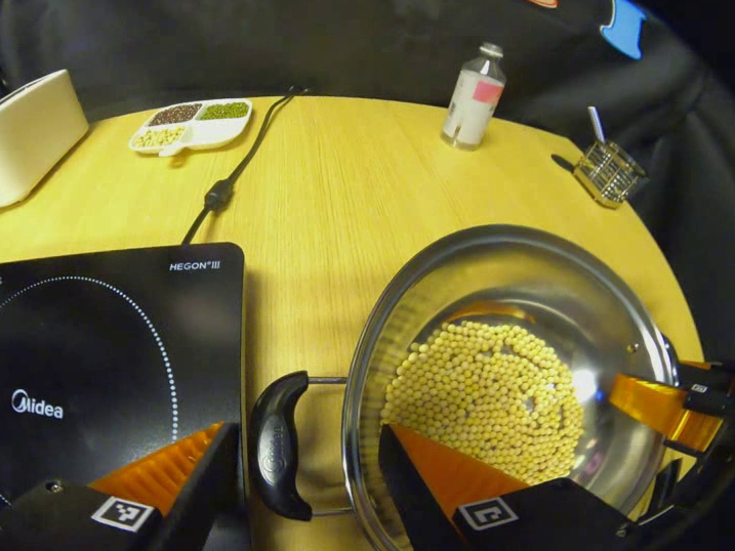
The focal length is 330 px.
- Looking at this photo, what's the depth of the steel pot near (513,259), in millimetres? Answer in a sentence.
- From the lens, the steel pot near (513,259) is about 208 millimetres away.
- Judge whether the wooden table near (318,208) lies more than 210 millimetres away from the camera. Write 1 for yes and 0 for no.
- 1
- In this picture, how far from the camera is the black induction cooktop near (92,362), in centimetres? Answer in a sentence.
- The black induction cooktop near (92,362) sits 12.4 centimetres from the camera.
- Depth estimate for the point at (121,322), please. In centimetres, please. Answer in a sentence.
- The point at (121,322) is at a depth of 14.3 centimetres.
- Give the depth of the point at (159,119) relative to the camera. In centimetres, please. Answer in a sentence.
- The point at (159,119) lies at roughly 34.7 centimetres from the camera.
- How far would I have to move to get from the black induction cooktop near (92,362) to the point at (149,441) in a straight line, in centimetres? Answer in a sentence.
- In the real scene, the black induction cooktop near (92,362) and the point at (149,441) are separated by 6.1 centimetres, point to point.
